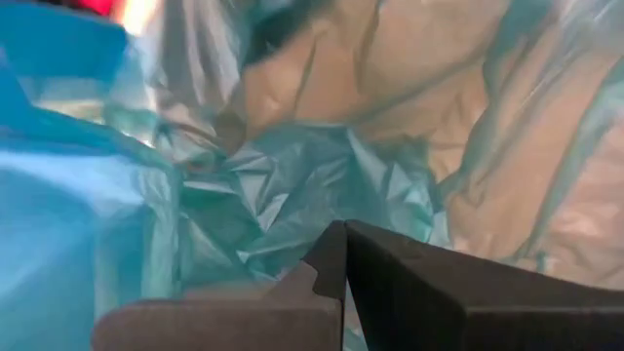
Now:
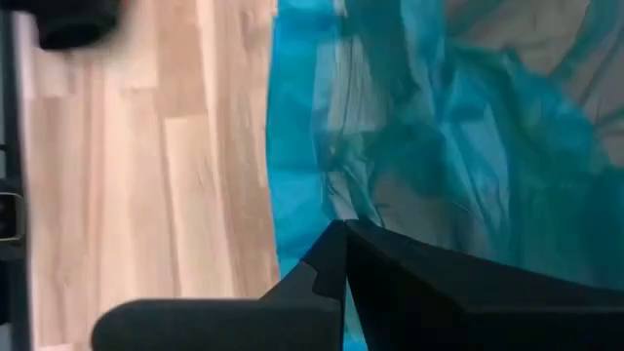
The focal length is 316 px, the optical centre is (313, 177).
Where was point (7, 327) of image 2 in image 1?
out of view
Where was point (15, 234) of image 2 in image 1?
out of view
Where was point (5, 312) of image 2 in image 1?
out of view
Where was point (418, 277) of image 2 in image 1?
on the gripper
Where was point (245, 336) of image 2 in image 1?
on the gripper
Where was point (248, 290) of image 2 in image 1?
hidden
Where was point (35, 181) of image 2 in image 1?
out of view
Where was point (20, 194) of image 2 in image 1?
out of view
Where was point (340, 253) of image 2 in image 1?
on the gripper
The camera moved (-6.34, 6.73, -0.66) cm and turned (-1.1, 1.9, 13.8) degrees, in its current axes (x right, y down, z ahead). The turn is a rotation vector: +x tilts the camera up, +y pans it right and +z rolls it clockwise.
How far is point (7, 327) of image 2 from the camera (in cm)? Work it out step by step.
Same point in image 1: out of view, so can't triangulate
Estimated depth ≈ 29.7 cm
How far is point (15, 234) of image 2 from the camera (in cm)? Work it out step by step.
Same point in image 1: out of view, so can't triangulate
Estimated depth ≈ 29.0 cm
